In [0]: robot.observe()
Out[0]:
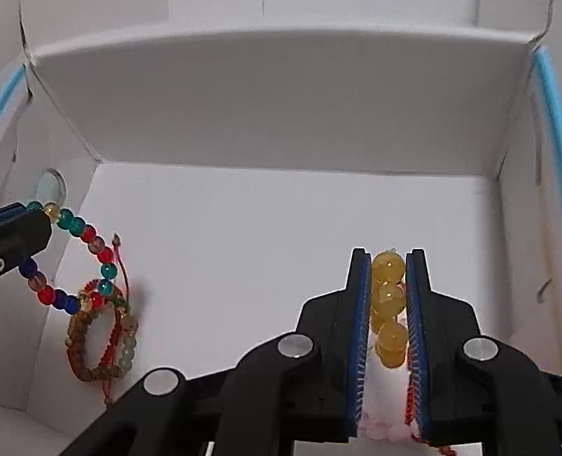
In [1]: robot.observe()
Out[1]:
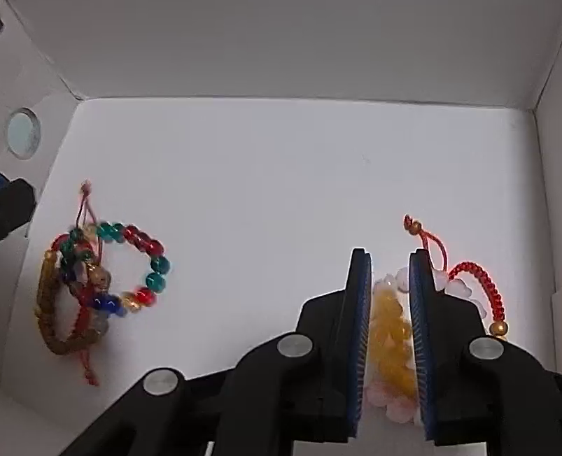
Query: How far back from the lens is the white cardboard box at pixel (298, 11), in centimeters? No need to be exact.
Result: The white cardboard box at pixel (298, 11) is at a depth of 19 cm.
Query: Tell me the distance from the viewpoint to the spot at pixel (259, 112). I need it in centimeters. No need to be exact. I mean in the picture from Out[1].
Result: Looking through the camera, the spot at pixel (259, 112) is about 26 cm away.
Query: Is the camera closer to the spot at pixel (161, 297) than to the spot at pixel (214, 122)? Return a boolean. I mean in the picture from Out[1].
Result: True
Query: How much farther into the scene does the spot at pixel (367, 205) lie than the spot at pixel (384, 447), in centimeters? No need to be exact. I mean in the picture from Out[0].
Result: Taking the spot at pixel (384, 447) as the reference, the spot at pixel (367, 205) is farther away by 7 cm.
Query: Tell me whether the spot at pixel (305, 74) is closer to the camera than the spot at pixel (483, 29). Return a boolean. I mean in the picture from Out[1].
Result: False
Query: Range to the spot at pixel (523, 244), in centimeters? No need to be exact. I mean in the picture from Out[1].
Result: Relative to the camera, the spot at pixel (523, 244) sits at a depth of 19 cm.
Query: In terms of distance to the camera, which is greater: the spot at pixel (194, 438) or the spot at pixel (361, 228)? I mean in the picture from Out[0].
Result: Ranking the spot at pixel (194, 438) and the spot at pixel (361, 228) by depth, the farther comes out as the spot at pixel (361, 228).
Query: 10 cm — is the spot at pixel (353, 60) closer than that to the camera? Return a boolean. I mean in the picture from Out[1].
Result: False
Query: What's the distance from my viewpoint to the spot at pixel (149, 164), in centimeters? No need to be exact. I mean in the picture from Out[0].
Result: The camera is separated from the spot at pixel (149, 164) by 35 cm.
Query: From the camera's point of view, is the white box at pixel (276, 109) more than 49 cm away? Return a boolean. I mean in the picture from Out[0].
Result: False
